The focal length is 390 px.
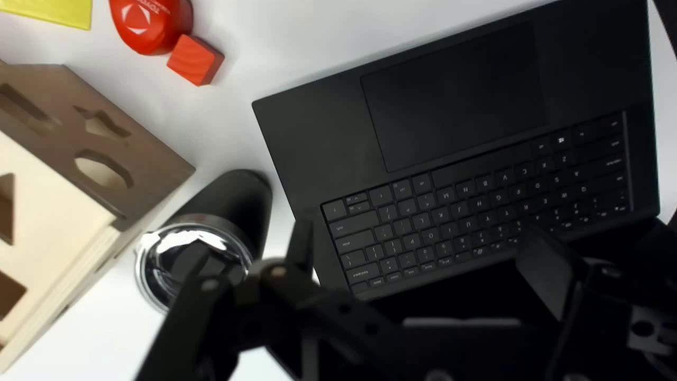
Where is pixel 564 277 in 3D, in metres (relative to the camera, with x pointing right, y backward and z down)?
(0.073, -0.128, 0.028)

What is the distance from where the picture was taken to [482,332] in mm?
93

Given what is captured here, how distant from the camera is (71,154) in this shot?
0.804 feet

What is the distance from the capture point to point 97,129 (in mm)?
289

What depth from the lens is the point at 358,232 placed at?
1.243ft

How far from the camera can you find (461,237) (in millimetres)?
385

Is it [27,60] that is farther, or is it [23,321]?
[27,60]

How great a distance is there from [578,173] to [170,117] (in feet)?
1.252

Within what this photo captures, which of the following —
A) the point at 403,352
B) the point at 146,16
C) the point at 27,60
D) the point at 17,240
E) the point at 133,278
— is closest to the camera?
the point at 403,352

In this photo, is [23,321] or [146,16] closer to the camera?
[23,321]

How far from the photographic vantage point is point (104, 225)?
0.768 ft

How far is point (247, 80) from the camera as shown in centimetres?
34.0

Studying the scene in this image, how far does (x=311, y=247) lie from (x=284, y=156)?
0.725ft

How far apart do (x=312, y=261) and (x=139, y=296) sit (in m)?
0.326

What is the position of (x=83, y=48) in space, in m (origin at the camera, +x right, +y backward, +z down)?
(-0.217, -0.328, -0.121)

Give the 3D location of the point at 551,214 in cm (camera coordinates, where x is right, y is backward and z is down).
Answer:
(20.6, -38.1, 2.1)

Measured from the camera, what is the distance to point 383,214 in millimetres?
374

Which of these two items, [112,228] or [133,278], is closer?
[112,228]

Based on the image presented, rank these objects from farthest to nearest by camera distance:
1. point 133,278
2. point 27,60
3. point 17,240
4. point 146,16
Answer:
point 133,278 → point 27,60 → point 146,16 → point 17,240

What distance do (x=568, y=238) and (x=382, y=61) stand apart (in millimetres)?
256

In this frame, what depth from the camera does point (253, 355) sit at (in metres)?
0.425

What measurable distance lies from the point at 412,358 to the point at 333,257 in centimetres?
31.4

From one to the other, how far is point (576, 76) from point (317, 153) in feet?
0.782
